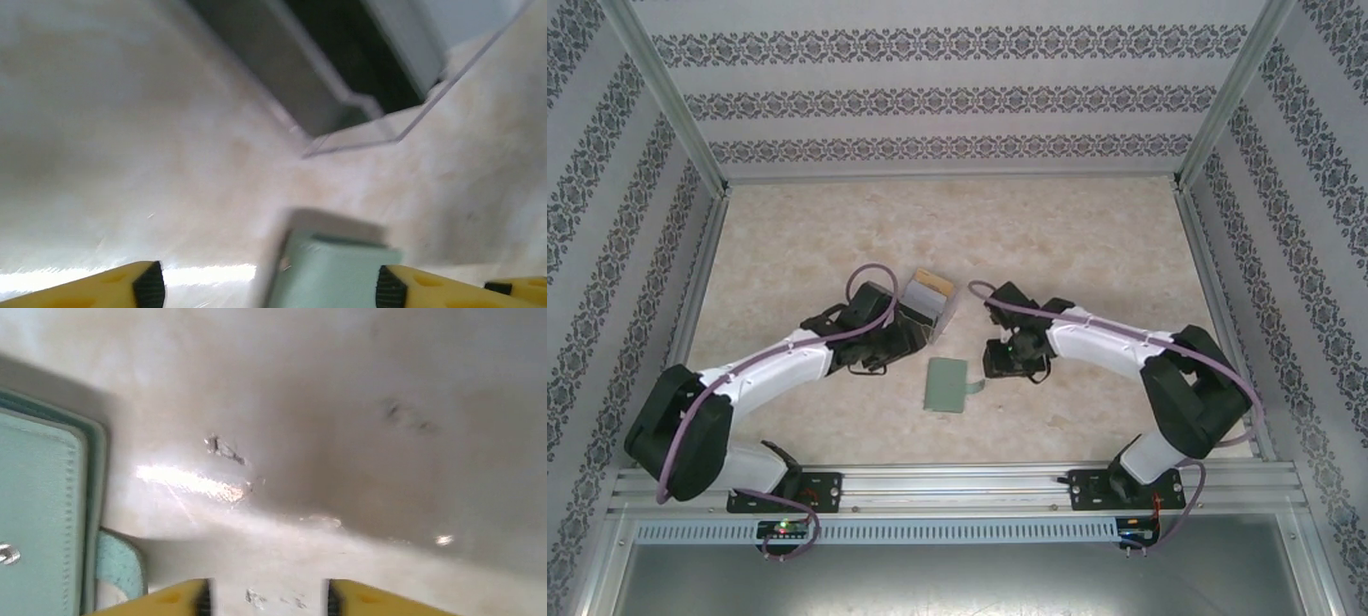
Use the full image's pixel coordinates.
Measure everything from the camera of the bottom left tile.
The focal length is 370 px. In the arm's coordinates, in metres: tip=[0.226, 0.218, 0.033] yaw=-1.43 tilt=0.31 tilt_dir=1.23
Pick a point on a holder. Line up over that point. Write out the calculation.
Holder: at (22, 538)
Going straight down, the gripper lands at: (291, 545)
Offset right in the picture ≈ -0.096 m
Offset up in the picture ≈ -0.006 m
Picture right, in the arm's axes = (cos(yaw), sin(yaw)) = (cos(-1.43), sin(-1.43)) = (0.140, -0.990)
Picture up, in the arm's axes = (-sin(yaw), cos(yaw)) = (0.990, 0.140)
Move = offset right × picture right + offset up × picture up = -0.096 × (0.140, -0.990) + (-0.006) × (0.990, 0.140) = (-0.019, 0.094) m
Goal = tip + move = (0.226, 0.218) + (-0.019, 0.094) = (0.207, 0.312) m
Distance to move = √((-0.019)² + 0.094²) = 0.096 m
Lined up before the move (within 0.02 m)? 0.096 ≥ 0.02, so no
